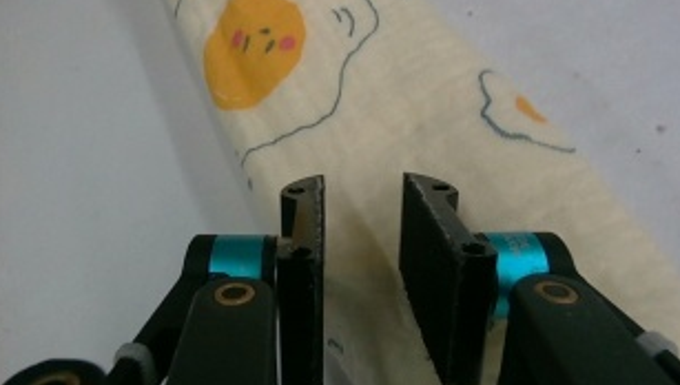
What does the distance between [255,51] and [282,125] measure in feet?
0.103

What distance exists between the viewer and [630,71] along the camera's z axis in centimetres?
14.1

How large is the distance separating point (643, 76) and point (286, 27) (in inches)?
4.28

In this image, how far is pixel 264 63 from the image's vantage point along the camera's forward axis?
15.9 centimetres

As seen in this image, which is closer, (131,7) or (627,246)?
(627,246)

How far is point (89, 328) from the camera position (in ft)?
0.427

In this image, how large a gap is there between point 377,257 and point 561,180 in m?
0.050

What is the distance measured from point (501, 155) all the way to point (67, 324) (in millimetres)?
126

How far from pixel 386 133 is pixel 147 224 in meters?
0.076

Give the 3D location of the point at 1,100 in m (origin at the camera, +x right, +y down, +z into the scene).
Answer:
(-0.134, -0.037, 0.183)

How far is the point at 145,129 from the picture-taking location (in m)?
0.162

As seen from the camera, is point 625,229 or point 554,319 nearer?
point 554,319

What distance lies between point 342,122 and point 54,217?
3.87 inches

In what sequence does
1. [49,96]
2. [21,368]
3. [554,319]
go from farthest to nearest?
[49,96]
[21,368]
[554,319]

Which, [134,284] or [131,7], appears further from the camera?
[131,7]

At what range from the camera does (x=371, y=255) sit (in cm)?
10.4

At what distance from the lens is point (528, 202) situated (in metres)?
0.106

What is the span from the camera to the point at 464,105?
0.454 ft

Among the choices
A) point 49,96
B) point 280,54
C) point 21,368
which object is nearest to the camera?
point 21,368

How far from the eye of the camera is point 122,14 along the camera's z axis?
19.4 cm

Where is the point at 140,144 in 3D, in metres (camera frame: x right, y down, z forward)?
(-0.067, -0.016, 0.159)

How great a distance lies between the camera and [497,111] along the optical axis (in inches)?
5.40

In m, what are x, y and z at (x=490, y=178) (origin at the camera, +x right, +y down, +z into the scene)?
(0.035, -0.003, 0.114)
